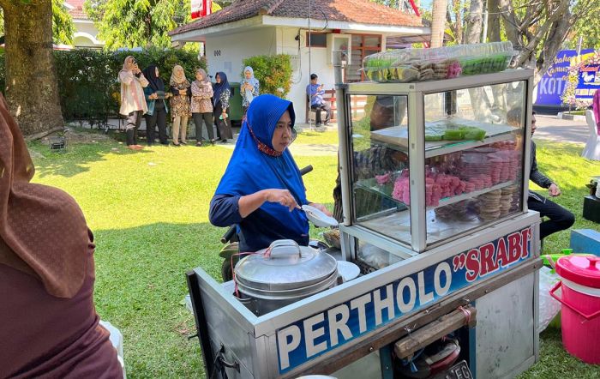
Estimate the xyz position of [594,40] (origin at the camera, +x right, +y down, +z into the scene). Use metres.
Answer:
(16.91, -8.54, 26.52)

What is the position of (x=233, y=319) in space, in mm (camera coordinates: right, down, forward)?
(-262, 513, 1824)

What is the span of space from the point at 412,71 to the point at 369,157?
572 millimetres

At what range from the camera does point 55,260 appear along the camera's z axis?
4.06 ft

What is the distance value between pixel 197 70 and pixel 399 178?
9.47 metres

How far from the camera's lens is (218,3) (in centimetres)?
3234

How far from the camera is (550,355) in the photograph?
9.79 ft

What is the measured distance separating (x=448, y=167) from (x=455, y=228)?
1.10 feet

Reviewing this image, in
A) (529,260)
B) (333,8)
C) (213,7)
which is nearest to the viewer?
(529,260)

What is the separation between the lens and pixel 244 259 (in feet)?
6.75

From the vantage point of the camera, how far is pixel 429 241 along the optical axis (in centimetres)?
230

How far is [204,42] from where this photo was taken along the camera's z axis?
18391 mm

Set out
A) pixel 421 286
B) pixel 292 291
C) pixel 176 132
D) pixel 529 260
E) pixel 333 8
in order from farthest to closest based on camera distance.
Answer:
1. pixel 333 8
2. pixel 176 132
3. pixel 529 260
4. pixel 421 286
5. pixel 292 291

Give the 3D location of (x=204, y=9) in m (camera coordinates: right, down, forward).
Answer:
(-3.55, -6.68, 17.17)

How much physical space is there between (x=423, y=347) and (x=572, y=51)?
21.7 m

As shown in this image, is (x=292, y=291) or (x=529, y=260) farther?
(x=529, y=260)

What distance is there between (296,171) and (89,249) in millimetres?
1541

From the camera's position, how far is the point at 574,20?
329 inches

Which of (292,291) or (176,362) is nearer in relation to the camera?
(292,291)

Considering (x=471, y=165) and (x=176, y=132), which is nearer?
(x=471, y=165)

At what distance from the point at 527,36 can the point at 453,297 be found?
7759 millimetres

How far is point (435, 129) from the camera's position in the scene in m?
2.28

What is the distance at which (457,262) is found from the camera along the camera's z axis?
2350 mm
